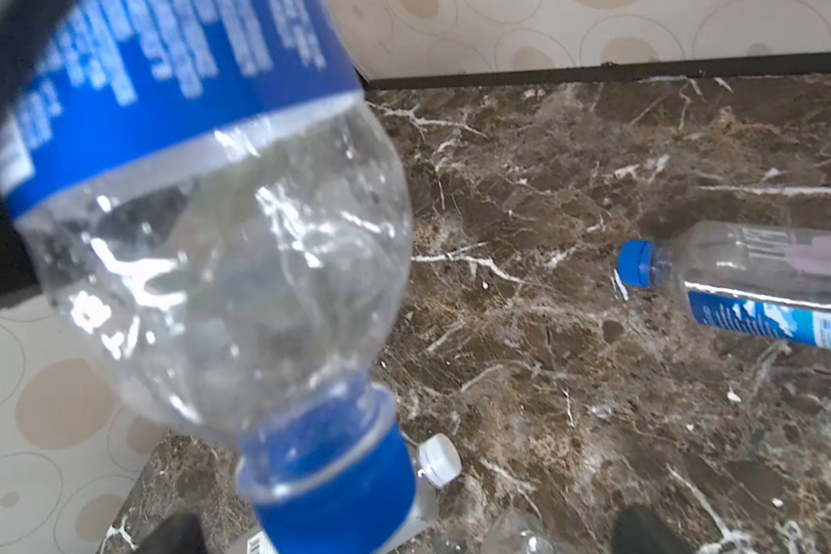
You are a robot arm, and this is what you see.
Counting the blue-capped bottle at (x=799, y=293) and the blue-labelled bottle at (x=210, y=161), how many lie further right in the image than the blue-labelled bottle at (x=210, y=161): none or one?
One.

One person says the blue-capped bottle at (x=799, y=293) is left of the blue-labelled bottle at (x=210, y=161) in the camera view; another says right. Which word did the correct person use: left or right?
Right.

